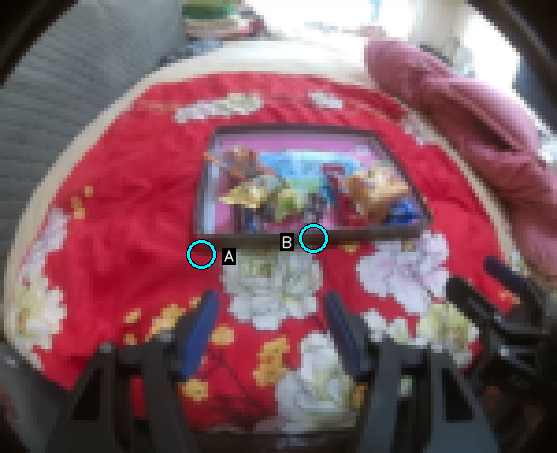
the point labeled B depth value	221 mm
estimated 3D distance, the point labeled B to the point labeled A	120 mm
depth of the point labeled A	220 mm
